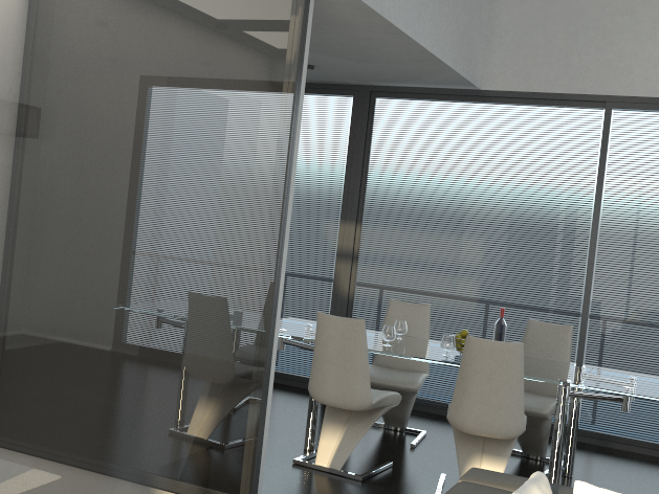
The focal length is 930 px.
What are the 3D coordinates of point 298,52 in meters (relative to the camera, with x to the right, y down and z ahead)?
(-0.16, -0.96, 4.59)

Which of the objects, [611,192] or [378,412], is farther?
[611,192]

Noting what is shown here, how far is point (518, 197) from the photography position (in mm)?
7591

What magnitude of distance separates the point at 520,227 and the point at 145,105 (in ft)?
15.6

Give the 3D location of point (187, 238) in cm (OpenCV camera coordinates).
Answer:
(-58, -4, 377)

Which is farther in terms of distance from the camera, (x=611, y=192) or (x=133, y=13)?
(x=611, y=192)

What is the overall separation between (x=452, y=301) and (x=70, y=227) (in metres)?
5.11

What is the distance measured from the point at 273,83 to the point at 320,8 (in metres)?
1.01

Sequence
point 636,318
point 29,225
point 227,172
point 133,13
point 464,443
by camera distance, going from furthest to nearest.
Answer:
1. point 636,318
2. point 464,443
3. point 227,172
4. point 133,13
5. point 29,225

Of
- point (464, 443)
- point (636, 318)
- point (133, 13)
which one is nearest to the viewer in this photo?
point (133, 13)

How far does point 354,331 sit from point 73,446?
8.46ft

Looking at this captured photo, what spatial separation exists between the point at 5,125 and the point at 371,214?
5.51 metres

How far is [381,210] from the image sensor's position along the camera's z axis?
800 cm

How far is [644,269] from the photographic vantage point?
726cm

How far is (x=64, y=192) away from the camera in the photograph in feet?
9.79

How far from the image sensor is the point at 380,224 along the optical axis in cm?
802

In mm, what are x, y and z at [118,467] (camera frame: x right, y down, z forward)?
(-798, 835, 3490)

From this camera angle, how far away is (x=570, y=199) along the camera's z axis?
7451mm

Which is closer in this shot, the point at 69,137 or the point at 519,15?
the point at 69,137

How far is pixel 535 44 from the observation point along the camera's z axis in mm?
7541

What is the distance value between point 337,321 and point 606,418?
9.35 feet

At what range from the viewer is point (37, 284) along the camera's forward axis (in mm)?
2909

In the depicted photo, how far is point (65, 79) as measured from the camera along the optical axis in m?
2.92
